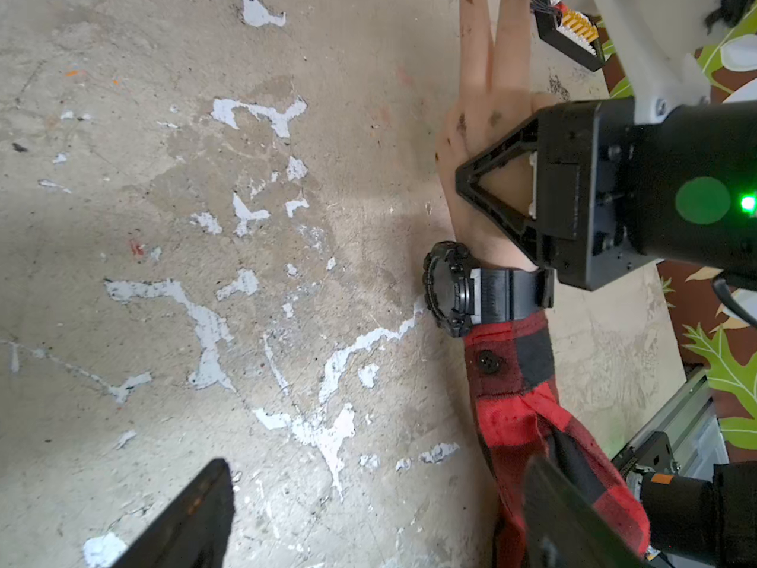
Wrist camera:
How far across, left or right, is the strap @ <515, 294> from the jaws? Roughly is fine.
Close to 8 centimetres to the right.
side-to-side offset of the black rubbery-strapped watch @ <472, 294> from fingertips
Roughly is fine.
Maybe 5 centimetres to the right.
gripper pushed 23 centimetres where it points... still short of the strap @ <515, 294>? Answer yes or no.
no
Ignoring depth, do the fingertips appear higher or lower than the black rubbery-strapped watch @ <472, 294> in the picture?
The fingertips are lower in the picture.
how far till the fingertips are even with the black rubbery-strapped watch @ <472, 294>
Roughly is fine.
Approximately 14 centimetres.
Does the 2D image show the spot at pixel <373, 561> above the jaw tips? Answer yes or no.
No.
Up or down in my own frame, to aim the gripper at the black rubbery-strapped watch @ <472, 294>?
It's down in the gripper's frame.
